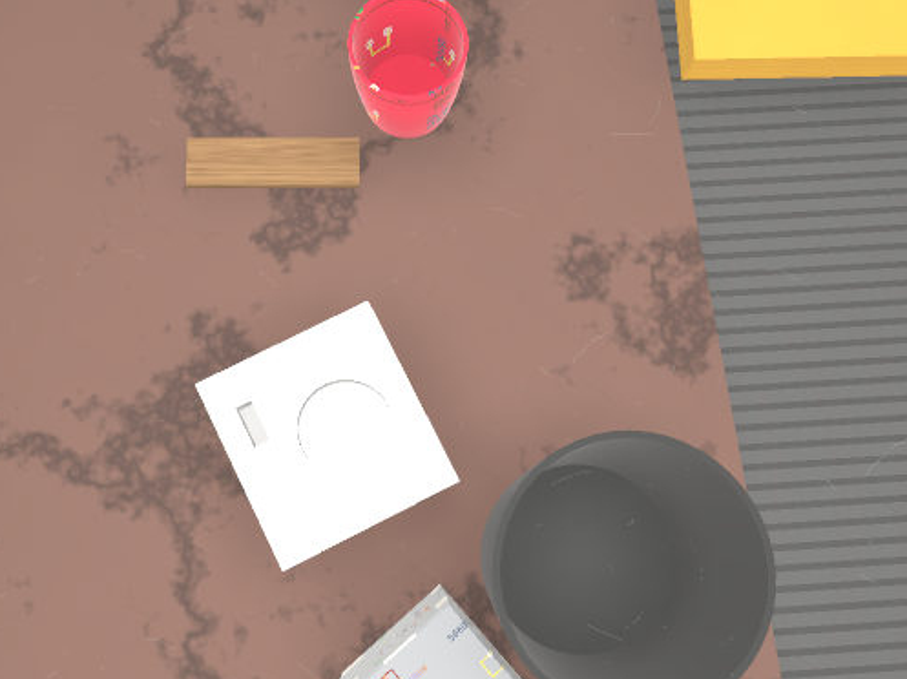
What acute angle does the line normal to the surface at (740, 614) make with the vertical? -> 87 degrees.
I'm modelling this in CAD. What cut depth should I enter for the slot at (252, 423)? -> 0.3 inches.
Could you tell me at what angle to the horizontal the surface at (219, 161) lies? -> 0 degrees.
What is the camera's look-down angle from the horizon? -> 78 degrees.
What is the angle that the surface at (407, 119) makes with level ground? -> 84 degrees.
